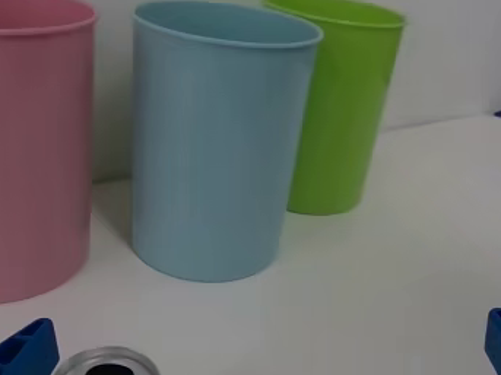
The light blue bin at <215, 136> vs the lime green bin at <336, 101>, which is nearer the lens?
The light blue bin is closer to the camera.

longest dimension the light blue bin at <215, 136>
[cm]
I make the light blue bin at <215, 136> about 26.8 cm.

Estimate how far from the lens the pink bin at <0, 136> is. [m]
It's about 0.402 m away.

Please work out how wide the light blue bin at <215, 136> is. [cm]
The light blue bin at <215, 136>: about 14.2 cm.

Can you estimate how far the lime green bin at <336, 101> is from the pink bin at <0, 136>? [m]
The distance is about 0.324 m.

